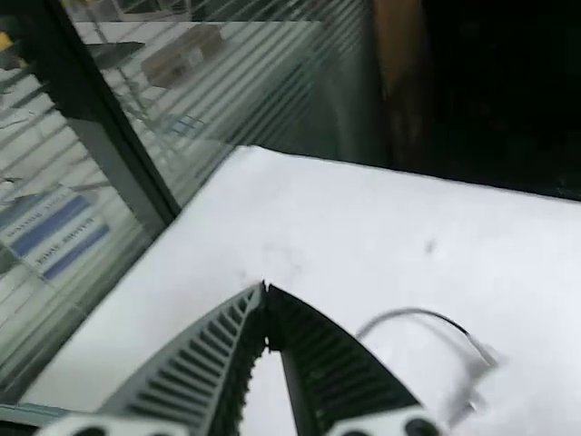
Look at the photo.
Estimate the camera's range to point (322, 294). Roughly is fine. 45 cm
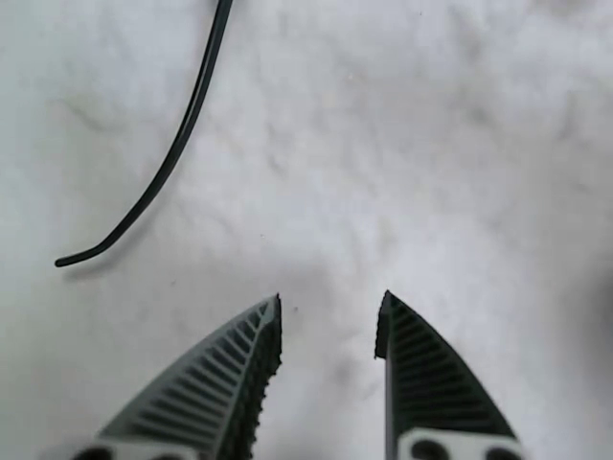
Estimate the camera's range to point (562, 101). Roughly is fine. 13 cm
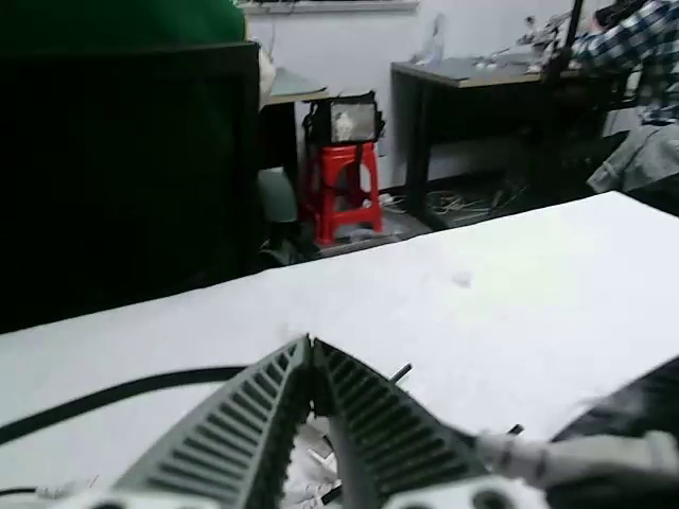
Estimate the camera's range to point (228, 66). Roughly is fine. 50 cm
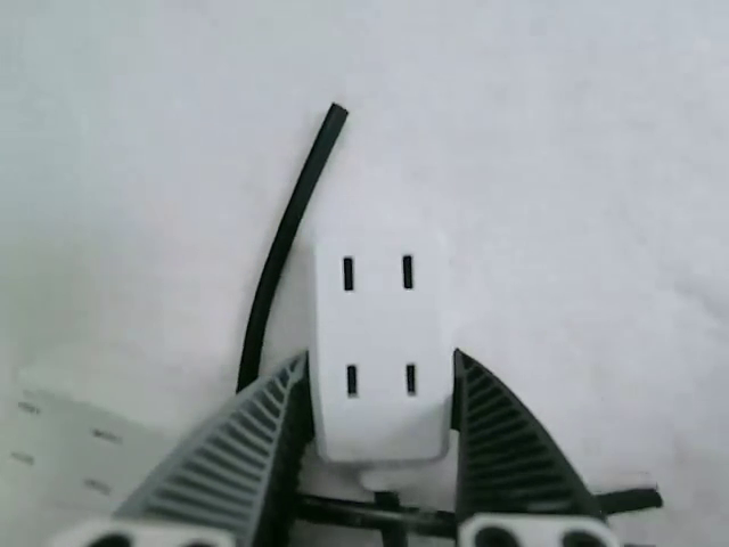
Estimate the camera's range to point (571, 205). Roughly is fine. 10 cm
